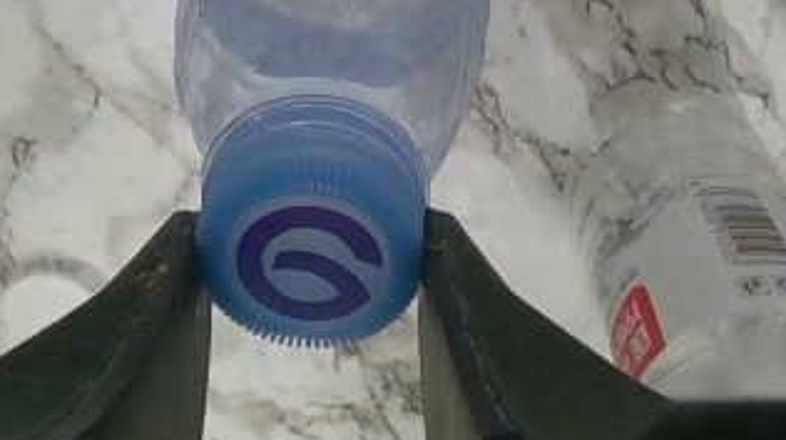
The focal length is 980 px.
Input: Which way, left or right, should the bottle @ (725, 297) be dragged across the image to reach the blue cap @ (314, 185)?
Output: Left.
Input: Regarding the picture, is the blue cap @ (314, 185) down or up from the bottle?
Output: Up.
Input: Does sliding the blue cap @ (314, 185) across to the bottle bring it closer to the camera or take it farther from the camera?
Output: Farther.
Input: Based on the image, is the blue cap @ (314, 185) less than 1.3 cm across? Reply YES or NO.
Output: NO.
